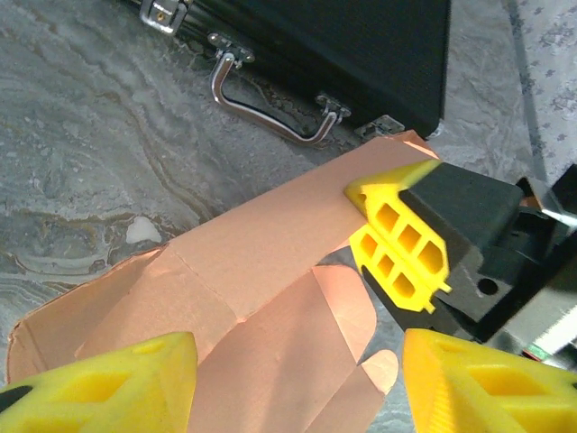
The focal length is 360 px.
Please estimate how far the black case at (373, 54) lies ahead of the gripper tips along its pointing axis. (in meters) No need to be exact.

That'd be 0.24 m.

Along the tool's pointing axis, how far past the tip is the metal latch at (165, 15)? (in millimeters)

191 mm.

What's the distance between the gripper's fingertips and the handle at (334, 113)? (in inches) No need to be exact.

9 in from the fingertips.

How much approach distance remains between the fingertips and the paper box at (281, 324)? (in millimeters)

139 mm in the pointing direction.

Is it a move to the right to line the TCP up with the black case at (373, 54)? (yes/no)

yes

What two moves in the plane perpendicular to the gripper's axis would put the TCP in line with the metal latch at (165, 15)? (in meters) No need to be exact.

You'd move 0.09 m left and 0.09 m up.

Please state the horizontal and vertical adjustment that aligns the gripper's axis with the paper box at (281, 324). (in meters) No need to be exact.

Aligning the claw with the paper box at (281, 324) in the tool frame takes 0.01 m left and 0.12 m down.

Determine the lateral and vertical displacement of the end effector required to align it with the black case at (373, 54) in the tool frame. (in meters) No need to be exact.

It's 0.06 m right and 0.07 m up in the gripper's frame.

